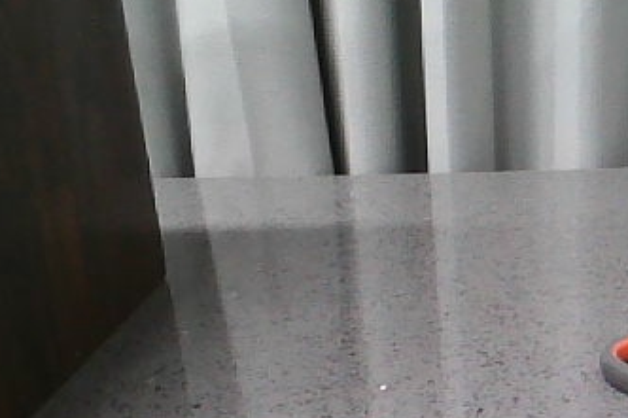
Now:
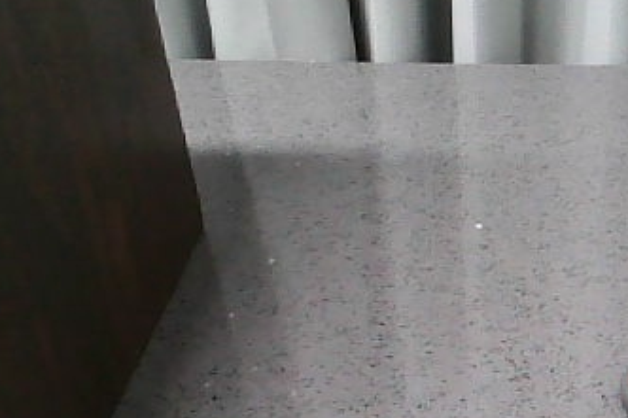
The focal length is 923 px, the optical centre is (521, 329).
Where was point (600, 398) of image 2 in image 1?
[580, 374]
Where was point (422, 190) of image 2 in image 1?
[394, 247]
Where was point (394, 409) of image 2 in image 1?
[355, 390]
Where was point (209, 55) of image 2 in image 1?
[188, 174]
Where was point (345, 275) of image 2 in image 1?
[310, 302]
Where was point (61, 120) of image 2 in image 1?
[15, 70]
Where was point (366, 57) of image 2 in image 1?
[343, 173]
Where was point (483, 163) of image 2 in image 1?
[456, 229]
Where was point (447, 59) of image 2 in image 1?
[422, 171]
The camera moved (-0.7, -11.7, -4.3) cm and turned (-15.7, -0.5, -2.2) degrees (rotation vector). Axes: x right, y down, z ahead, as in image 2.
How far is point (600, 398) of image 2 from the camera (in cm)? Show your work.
Match in image 1: (580, 374)
Lens distortion: small
Without the rotation = (580, 374) rotated by (15.7, 0.5, 2.2) degrees = (593, 120)
Disparity in y = 120 - 398 = -278 px
Pixels from centre = 120 - 329 = -209 px
Depth = (focal length · move down - pixels from centre · move ahead) / disparity = (923 · (-11.7) - (-209) · (-4.3)) / (-278) = (-10799.1 - 898.7) / (-278) = -11697.8 / (-278) = 42.1 cm
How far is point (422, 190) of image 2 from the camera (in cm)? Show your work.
Match in image 1: (394, 247)
Lens distortion: small
Without the rotation = (394, 247) rotated by (15.7, 0.5, 2.2) degrees = (403, -26)
Disparity in y = -26 - 190 = -216 px
Pixels from centre = -26 - 329 = -355 px
Depth = (focal length · move down - pixels from centre · move ahead) / disparity = (923 · (-11.7) - (-355) · (-4.3)) / (-216) = (-10799.1 - 1526.5) / (-216) = -12325.6 / (-216) = 57.1 cm
